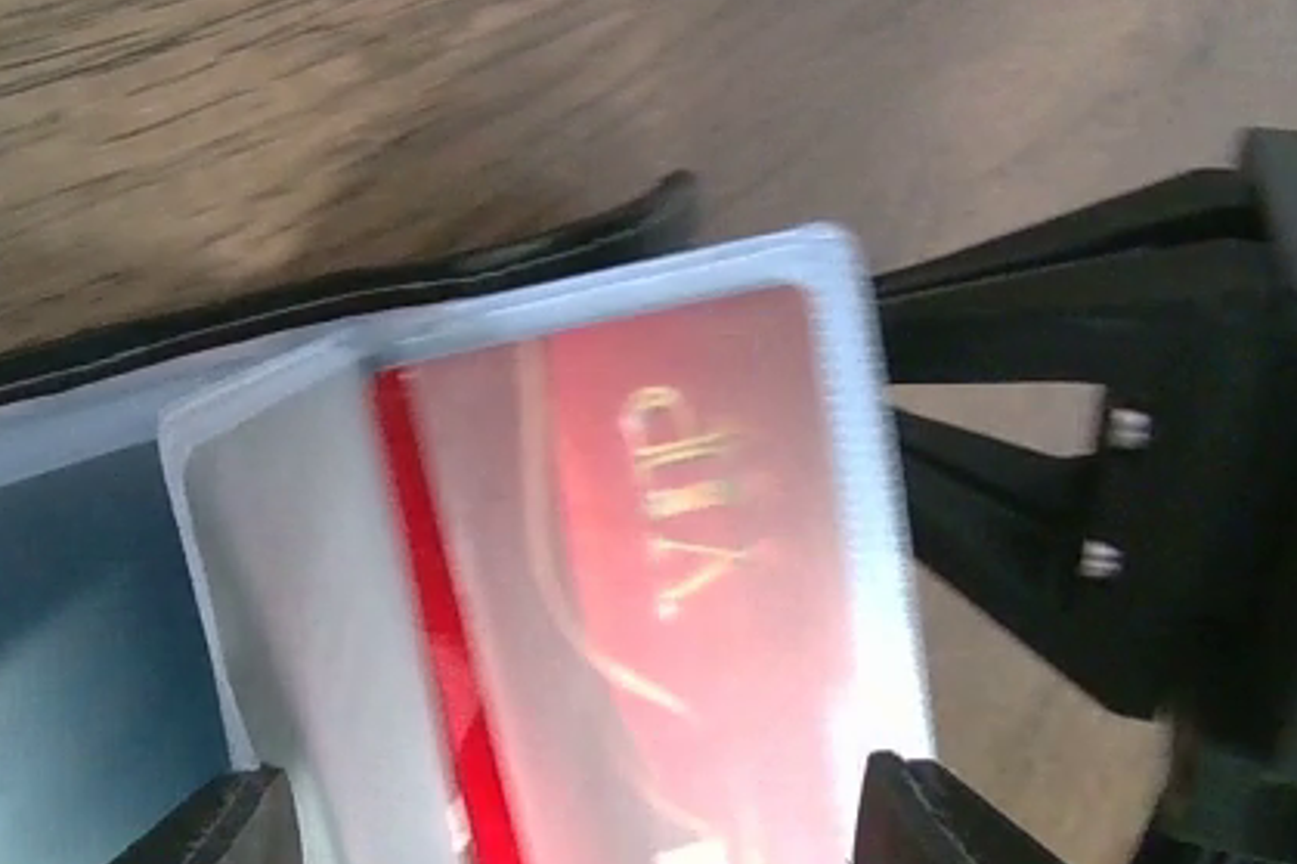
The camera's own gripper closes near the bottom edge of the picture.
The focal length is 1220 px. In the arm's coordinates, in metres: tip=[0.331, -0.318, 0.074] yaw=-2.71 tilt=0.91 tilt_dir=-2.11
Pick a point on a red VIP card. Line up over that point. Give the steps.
Red VIP card: at (611, 484)
Spot straight below the gripper: (329, 758)
Error right in the image ~ 0.035 m
Error up in the image ~ 0.026 m
Image right, in the arm's axes = (cos(yaw), sin(yaw)) = (cos(-2.71), sin(-2.71)) = (-0.908, -0.418)
Image up, in the arm's axes = (-sin(yaw), cos(yaw)) = (0.418, -0.908)
Move = error right * image right + error up * image up = 0.035 * (-0.908, -0.418) + 0.026 * (0.418, -0.908) = (-0.021, -0.038) m
Goal = tip + move = (0.331, -0.318) + (-0.021, -0.038) = (0.310, -0.356) m
Length of the move = sqrt((-0.021)**2 + (-0.038)**2) = 0.043 m
Lined up before the move (within 0.02 m)? 0.043 >= 0.02, so no
